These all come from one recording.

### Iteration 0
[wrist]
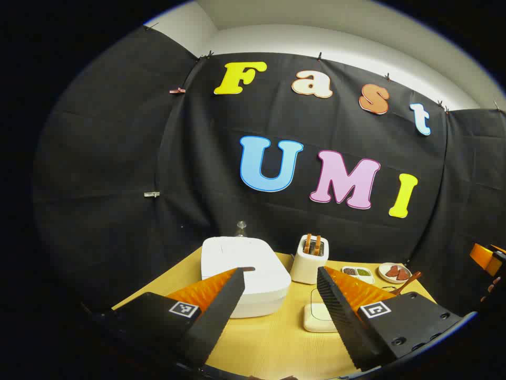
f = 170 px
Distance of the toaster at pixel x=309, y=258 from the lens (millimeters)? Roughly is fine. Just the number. 526

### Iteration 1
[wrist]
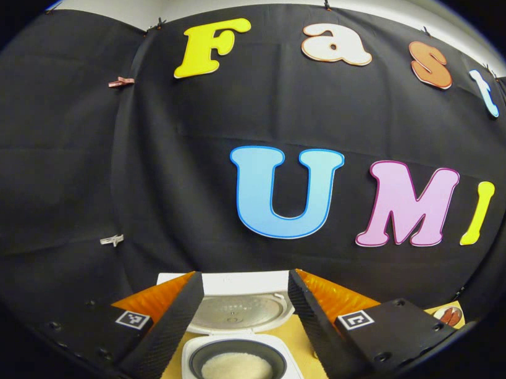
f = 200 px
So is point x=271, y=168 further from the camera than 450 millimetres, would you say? Yes
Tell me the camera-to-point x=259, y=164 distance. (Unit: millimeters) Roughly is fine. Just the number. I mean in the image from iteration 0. 858
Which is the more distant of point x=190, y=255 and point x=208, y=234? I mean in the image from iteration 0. point x=208, y=234
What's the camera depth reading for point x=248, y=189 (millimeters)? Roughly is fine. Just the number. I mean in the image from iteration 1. 594
